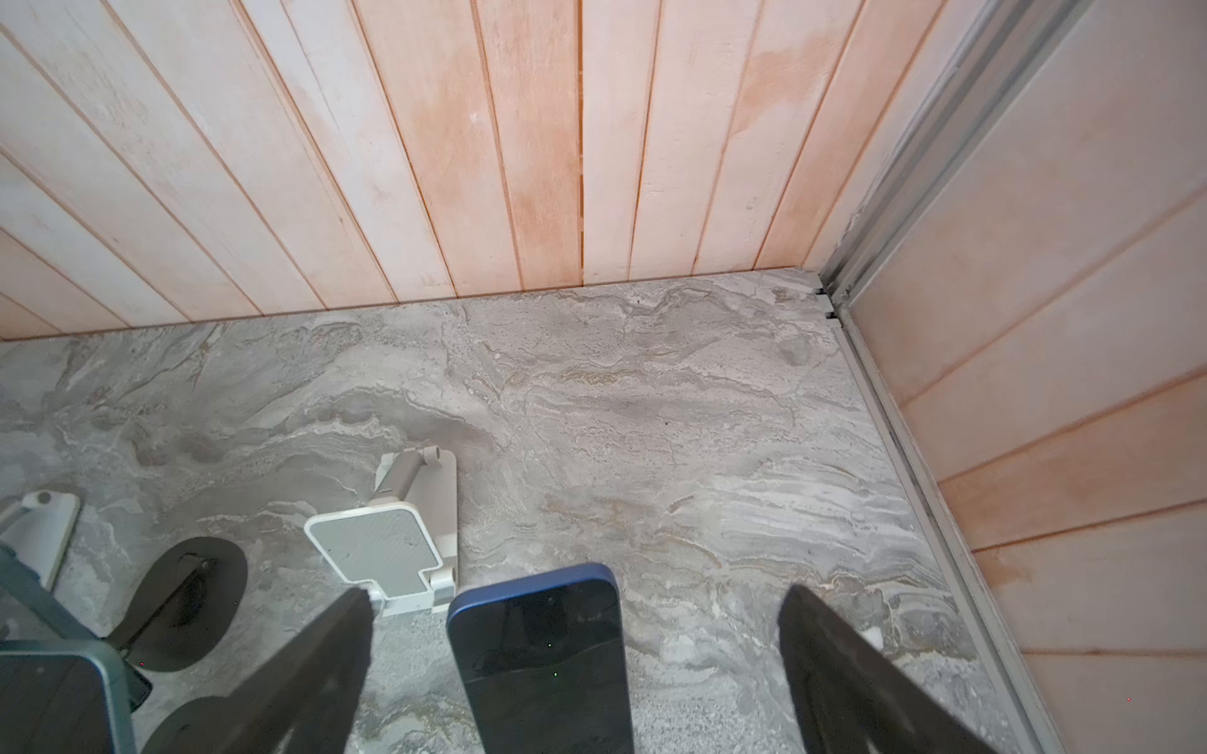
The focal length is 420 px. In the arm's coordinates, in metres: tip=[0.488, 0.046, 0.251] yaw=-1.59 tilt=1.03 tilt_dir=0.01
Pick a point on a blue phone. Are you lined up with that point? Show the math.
Blue phone: pixel (542, 653)
Where the gripper would land if lowered straight down: (581, 629)
Error right in the picture ≈ -0.016 m
Error up in the picture ≈ -0.008 m
Picture right, in the arm's axes = (cos(yaw), sin(yaw)) = (cos(-1.59), sin(-1.59)) = (-0.019, -1.000)
Picture up, in the arm's axes = (-sin(yaw), cos(yaw)) = (1.000, -0.019)
Move = error right * picture right + error up * picture up = -0.016 * (-0.019, -1.000) + (-0.008) * (1.000, -0.019) = (-0.008, 0.016) m
Goal = tip + move = (0.488, 0.046) + (-0.008, 0.016) = (0.480, 0.062) m
Distance to move = sqrt((-0.008)^2 + 0.016^2) = 0.018 m
Lined up (within 0.02 m)? 0.018 < 0.02, so yes
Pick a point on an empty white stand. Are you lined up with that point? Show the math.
Empty white stand: pixel (383, 548)
Where the gripper would land if lowered straight down: (581, 629)
Error right in the picture ≈ -0.125 m
Error up in the picture ≈ 0.045 m
Picture right, in the arm's axes = (cos(yaw), sin(yaw)) = (cos(-1.59), sin(-1.59)) = (-0.019, -1.000)
Picture up, in the arm's axes = (-sin(yaw), cos(yaw)) = (1.000, -0.019)
Move = error right * picture right + error up * picture up = -0.125 * (-0.019, -1.000) + 0.045 * (1.000, -0.019) = (0.047, 0.124) m
Goal = tip + move = (0.488, 0.046) + (0.047, 0.124) = (0.535, 0.170) m
Distance to move = sqrt(0.047^2 + 0.124^2) = 0.133 m
Lined up (within 0.02 m)? 0.133 >= 0.02, so no
